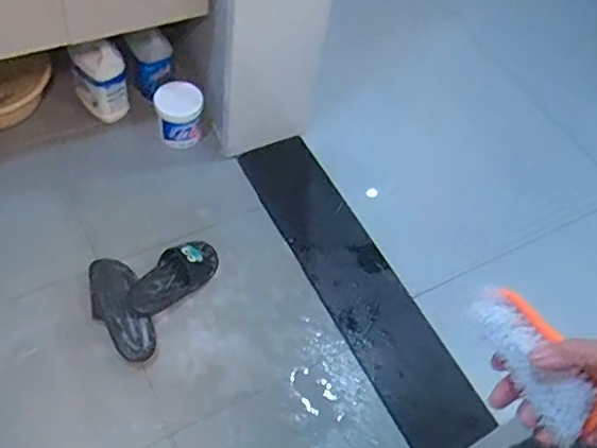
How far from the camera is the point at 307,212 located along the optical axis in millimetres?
1422

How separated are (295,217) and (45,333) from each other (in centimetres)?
58.9

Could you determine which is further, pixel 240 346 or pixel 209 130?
pixel 209 130

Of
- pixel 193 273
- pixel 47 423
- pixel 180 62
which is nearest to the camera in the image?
pixel 47 423

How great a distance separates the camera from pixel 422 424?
120.0 cm

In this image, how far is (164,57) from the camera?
4.625 feet

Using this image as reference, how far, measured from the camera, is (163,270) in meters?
1.251

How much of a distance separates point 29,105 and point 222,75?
476 millimetres

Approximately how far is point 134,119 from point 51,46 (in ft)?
0.789

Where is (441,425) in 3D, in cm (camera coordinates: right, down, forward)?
(28.1, 39.6, 120.0)

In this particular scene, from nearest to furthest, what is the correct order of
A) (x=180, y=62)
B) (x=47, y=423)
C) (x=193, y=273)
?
1. (x=47, y=423)
2. (x=193, y=273)
3. (x=180, y=62)

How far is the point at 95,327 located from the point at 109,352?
61mm

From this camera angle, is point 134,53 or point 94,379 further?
point 134,53

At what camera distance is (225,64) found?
1.340m

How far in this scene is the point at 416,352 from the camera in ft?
4.183

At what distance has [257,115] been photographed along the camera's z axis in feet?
4.738

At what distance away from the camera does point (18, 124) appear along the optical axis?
1458 millimetres

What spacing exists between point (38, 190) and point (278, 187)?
23.77 inches

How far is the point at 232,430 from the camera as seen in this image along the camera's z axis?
3.695 feet

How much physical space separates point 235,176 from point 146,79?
1.021 feet

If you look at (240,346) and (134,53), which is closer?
(240,346)

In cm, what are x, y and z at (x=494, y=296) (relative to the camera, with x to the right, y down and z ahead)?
(15.3, 5.7, 47.5)

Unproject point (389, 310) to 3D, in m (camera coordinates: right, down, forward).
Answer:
(0.196, 0.187, 1.314)
